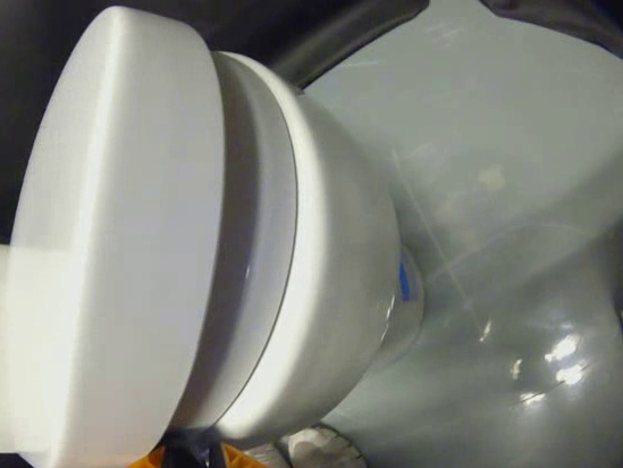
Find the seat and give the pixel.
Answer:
(260, 247)

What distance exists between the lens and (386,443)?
42.6 centimetres

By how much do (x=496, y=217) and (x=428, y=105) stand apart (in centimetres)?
19.3

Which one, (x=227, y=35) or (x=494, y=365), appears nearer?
(x=494, y=365)

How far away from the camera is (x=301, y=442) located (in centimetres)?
43.0

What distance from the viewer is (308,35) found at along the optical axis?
1.837ft

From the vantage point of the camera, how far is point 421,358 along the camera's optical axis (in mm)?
436

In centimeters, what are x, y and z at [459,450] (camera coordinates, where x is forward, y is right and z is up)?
(36.9, 21.5, -28.4)

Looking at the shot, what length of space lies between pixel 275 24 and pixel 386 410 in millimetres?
672

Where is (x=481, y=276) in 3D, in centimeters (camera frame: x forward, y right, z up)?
(41.5, 21.0, -4.6)

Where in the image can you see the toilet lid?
(121, 235)

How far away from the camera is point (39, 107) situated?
18.30 inches

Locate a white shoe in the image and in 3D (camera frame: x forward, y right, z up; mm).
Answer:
(343,457), at (409, 66, -324)

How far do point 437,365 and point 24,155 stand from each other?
30.30 inches

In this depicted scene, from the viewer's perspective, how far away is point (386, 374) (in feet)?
1.496

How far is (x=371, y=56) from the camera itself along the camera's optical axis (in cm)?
53.7

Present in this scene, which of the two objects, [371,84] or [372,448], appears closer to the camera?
[372,448]

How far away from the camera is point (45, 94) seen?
1.481 ft

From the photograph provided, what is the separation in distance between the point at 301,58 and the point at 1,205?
27.29 inches

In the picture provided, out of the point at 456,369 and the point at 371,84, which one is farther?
the point at 371,84
